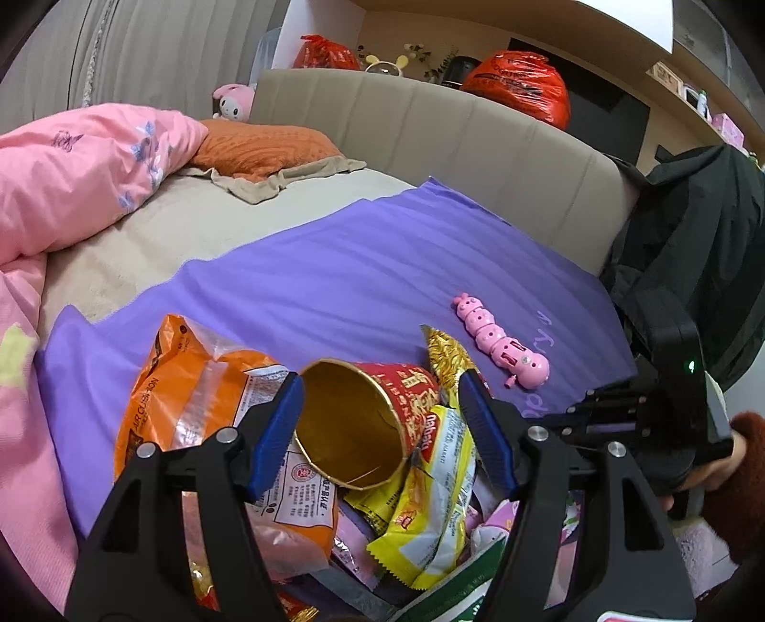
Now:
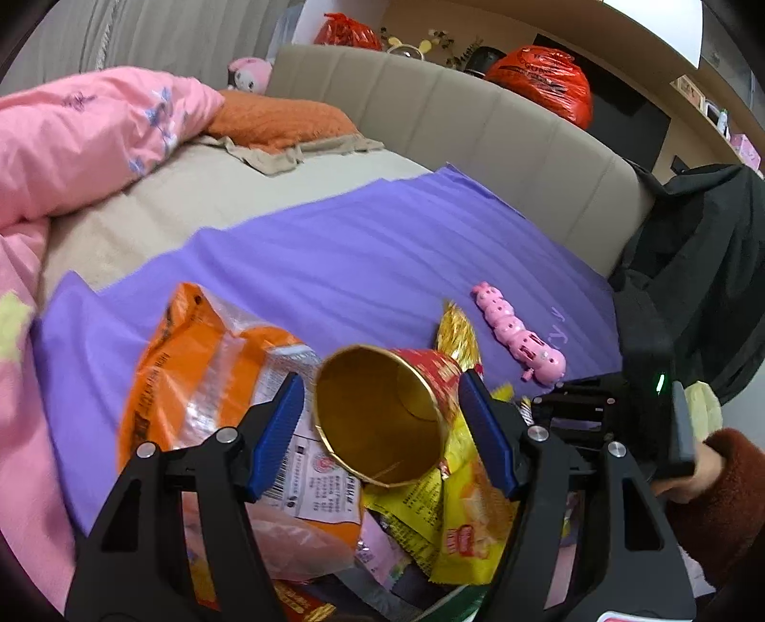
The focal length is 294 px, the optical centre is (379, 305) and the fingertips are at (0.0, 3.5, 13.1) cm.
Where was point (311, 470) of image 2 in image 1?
[289, 479]
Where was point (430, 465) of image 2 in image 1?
[394, 469]
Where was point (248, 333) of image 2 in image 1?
[226, 357]
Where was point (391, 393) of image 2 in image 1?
[361, 403]
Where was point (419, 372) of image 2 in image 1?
[378, 381]
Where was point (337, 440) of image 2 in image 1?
[315, 450]
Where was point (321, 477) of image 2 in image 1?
[299, 486]
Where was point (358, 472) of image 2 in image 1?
[335, 478]
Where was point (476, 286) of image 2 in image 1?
[456, 298]
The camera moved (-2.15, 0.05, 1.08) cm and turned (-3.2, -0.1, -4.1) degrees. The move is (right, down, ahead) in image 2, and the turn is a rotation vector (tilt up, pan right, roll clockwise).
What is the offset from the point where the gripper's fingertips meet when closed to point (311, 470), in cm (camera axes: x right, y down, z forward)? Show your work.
Same point in image 1: (289, 479)
Lens distortion: too large to triangulate
Estimated depth: about 12.5 cm
Right of the camera: about -3.4 cm
Down from the camera: about 8.1 cm
From the fingertips = (right, down, depth) - fingertips = (-3.4, 8.1, 12.5) - (0.0, 3.5, 13.1) = (-3.4, 4.6, -0.6) cm
Between the fingers? no
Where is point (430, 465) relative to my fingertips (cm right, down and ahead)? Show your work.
Same point in image 1: (394, 469)
Lens distortion: too large to triangulate
Estimated depth: about 12.5 cm
Right of the camera: about 2.5 cm
Down from the camera: about 7.7 cm
From the fingertips = (right, down, depth) - fingertips = (2.5, 7.7, 12.5) - (0.0, 3.5, 13.1) = (2.5, 4.2, -0.6) cm
Between the fingers? no
